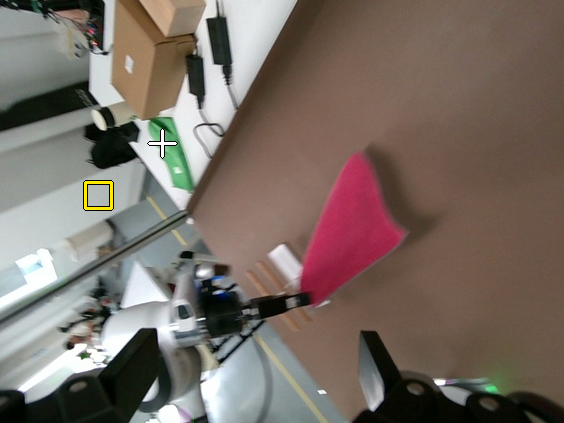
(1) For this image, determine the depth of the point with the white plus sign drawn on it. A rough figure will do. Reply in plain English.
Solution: The point with the white plus sign drawn on it has a depth from the camera of 1275 millimetres.
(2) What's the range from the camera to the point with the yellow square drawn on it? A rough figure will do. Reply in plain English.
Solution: The distance from the camera to the point with the yellow square drawn on it comes out to 2769 millimetres.
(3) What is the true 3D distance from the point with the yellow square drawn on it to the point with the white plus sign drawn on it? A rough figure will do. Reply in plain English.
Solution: The distance separating the point with the yellow square drawn on it and the point with the white plus sign drawn on it is roughly 1837 millimetres.
